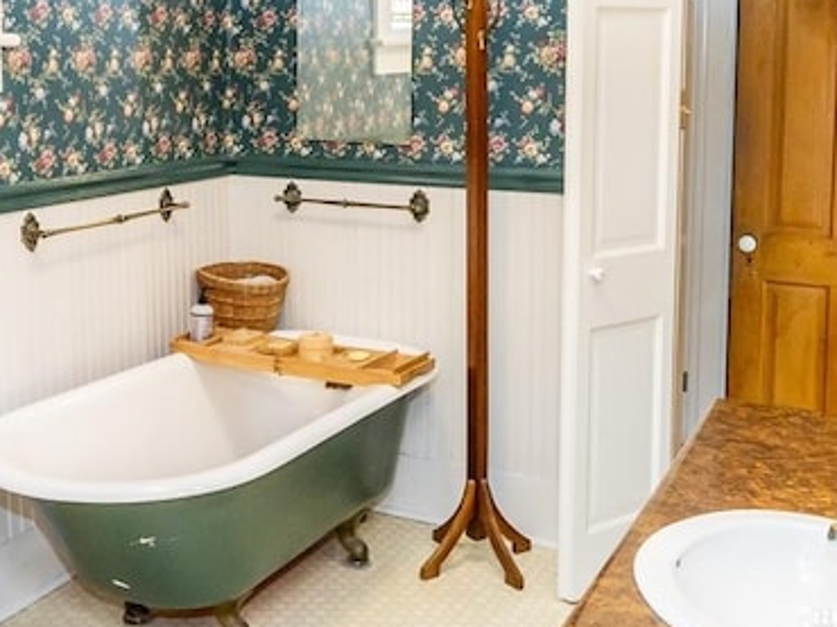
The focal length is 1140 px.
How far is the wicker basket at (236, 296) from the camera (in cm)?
385.2
